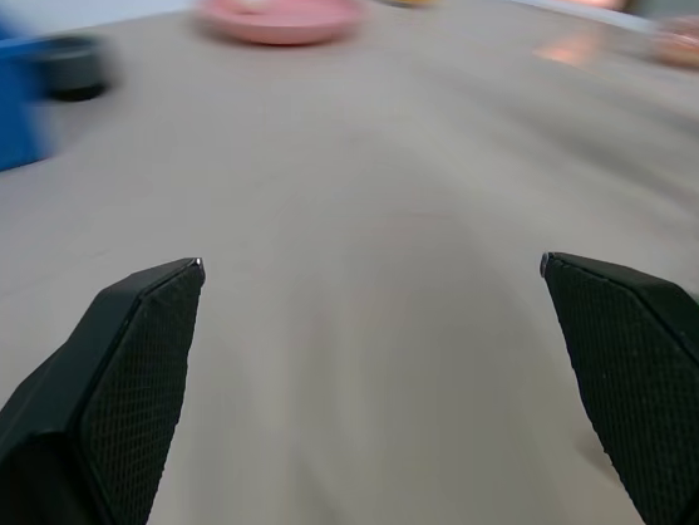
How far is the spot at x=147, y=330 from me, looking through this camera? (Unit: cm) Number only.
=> 7.2
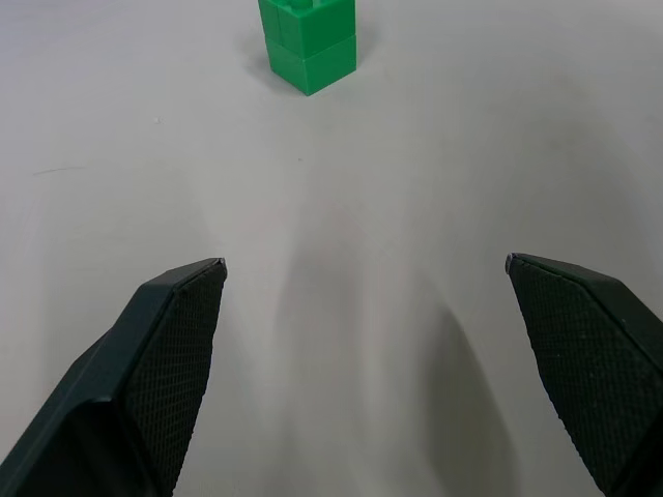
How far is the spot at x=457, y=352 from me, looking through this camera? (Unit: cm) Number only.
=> 12.7
